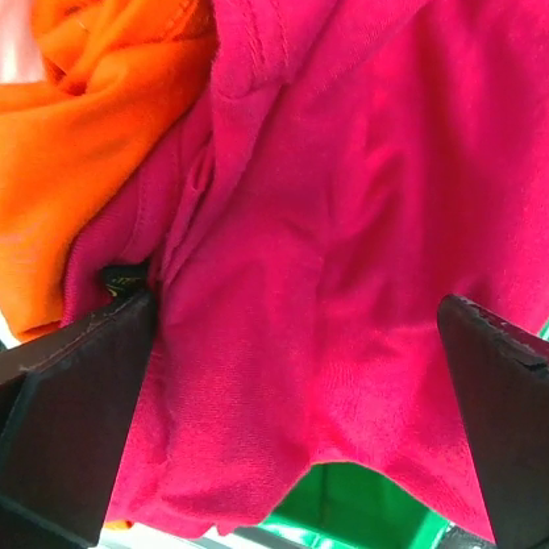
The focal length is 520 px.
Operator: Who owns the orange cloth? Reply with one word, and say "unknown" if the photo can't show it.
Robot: Unknown
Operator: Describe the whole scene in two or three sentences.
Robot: Bright pink or crimson fabric fills most of the view, with a piece of orange fabric at the upper left. Two dark gripper fingers reach in from the left and right edges. Something shiny and green shows at the bottom.
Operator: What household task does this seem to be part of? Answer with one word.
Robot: Laundry
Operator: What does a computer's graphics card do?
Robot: It produces the images that are shown on the screen.
Operator: How far away from the fingertips is the orange shirt seen at (103, 88)? Answer in a sentence.
Robot: The orange shirt seen at (103, 88) sits 7.7 cm from the gripper's fingertips.
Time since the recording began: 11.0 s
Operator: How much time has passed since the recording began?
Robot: 11.0 seconds
